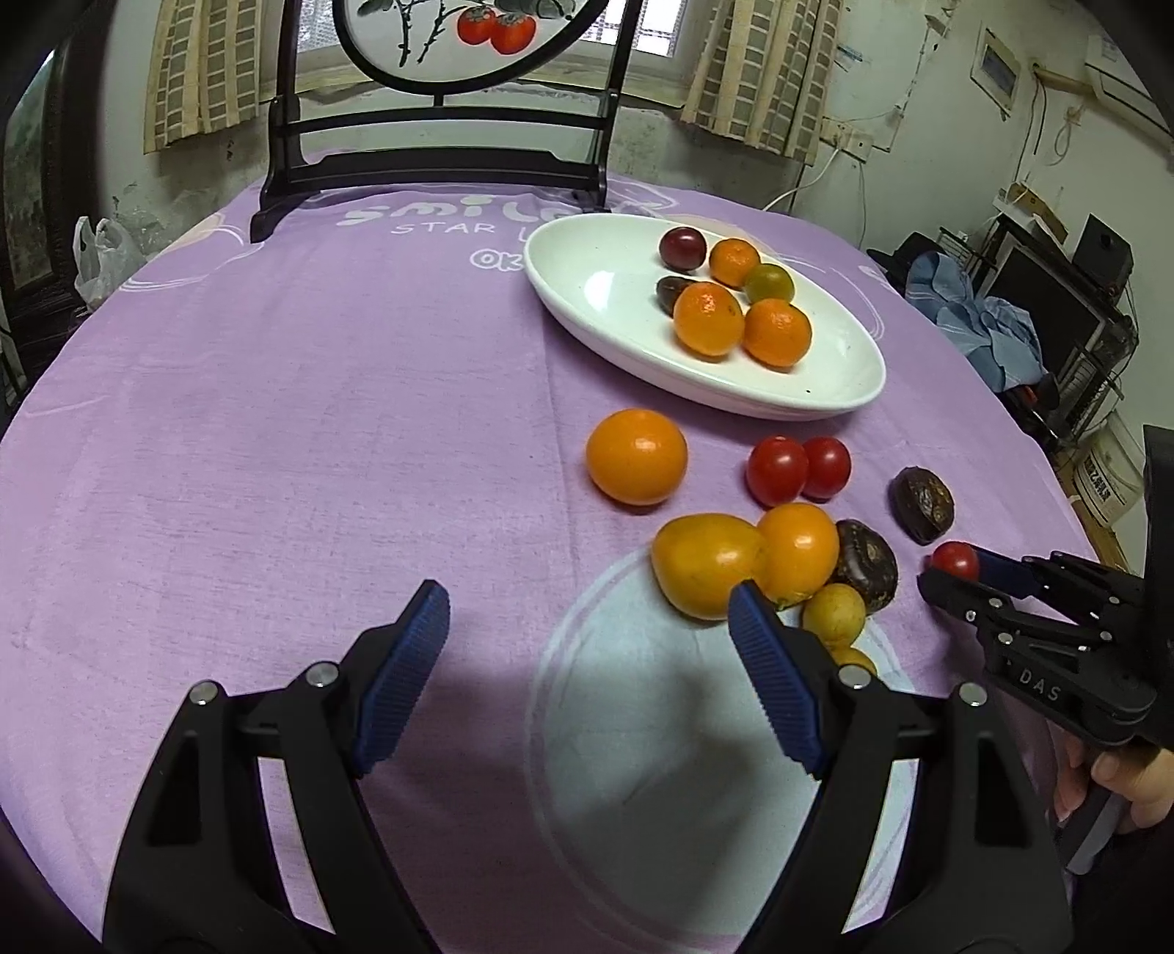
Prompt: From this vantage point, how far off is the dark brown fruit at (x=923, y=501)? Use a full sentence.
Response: Measured from the camera, the dark brown fruit at (x=923, y=501) is 7.5 inches away.

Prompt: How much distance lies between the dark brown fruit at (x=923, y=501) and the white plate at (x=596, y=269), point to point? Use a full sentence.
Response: The Euclidean distance from the dark brown fruit at (x=923, y=501) to the white plate at (x=596, y=269) measures 10.3 inches.

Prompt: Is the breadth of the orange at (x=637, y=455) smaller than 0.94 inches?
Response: Nope

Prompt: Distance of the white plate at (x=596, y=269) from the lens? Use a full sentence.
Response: The z-distance from the camera to the white plate at (x=596, y=269) is 12.1 inches.

